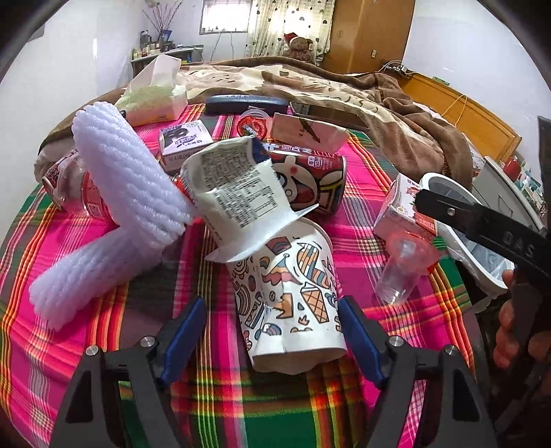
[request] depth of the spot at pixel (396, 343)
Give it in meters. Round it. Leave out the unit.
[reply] 0.07
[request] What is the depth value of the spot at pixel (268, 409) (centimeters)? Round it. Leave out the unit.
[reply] 9
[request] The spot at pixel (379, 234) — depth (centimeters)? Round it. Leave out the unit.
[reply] 17
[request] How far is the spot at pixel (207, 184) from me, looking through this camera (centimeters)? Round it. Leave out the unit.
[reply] 10
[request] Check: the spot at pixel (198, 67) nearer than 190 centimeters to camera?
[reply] Yep.
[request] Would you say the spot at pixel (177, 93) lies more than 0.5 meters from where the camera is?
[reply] Nope.
